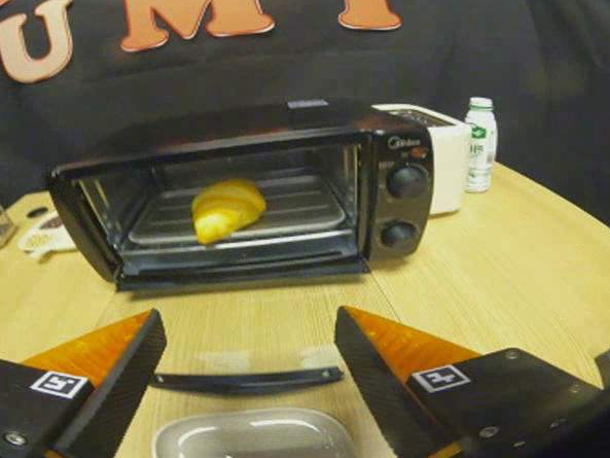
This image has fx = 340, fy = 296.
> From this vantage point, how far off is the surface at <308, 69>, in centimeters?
72.3 centimeters.
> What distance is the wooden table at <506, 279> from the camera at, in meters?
0.348 meters.
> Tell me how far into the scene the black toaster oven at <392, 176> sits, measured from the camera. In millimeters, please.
301 millimeters.
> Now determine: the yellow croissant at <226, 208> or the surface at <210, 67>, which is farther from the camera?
The surface at <210, 67>.
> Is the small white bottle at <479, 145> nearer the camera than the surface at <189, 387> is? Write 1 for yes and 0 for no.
0
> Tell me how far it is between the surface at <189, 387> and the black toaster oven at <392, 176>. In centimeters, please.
27.8 centimeters.
